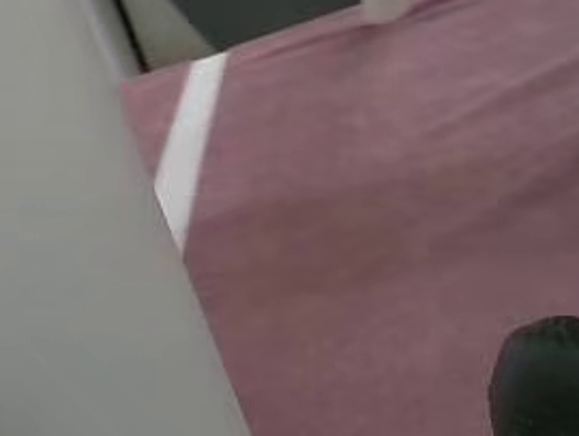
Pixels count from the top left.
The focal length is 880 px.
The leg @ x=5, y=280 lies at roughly 7.0 centimeters from the camera.
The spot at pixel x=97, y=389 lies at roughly 7.6 centimeters from the camera.
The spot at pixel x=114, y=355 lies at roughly 7.6 centimeters from the camera.
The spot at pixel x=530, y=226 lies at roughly 36.8 centimeters from the camera.
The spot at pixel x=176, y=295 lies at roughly 8.1 centimeters from the camera.
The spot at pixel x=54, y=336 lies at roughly 7.3 centimeters from the camera.
